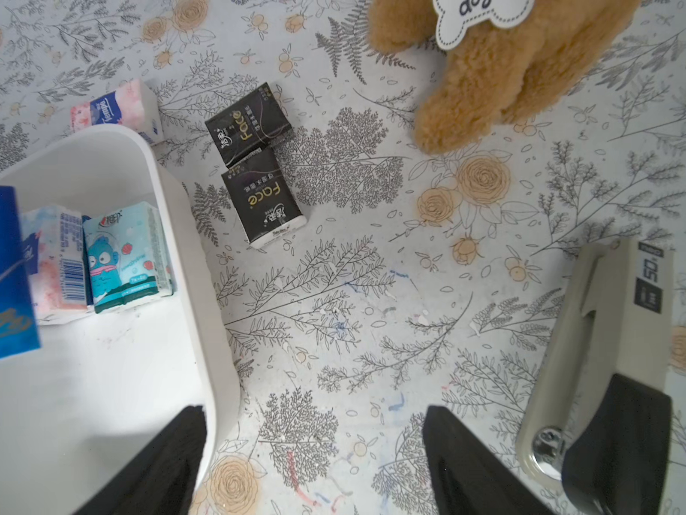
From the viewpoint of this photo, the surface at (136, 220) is 212 mm away.
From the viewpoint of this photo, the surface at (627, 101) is 240 mm away.
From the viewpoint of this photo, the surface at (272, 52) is 269 mm away.
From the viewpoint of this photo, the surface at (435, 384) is 212 mm away.
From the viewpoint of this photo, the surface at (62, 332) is 225 mm away.
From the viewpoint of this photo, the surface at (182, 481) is 77 mm away.
